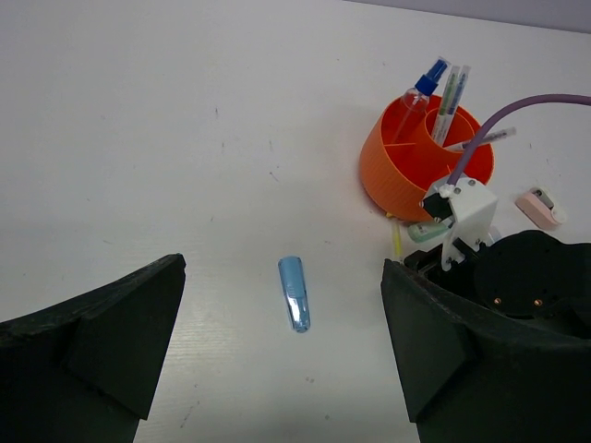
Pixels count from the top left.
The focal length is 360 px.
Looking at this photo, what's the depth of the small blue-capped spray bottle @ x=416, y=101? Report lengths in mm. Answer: 426 millimeters.
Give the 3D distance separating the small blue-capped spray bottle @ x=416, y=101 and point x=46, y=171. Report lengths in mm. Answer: 435 millimeters.
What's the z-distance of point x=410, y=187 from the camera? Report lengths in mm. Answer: 402 millimeters.
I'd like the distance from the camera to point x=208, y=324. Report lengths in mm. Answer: 385 millimeters.
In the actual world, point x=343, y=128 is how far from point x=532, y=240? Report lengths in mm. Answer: 344 millimeters.
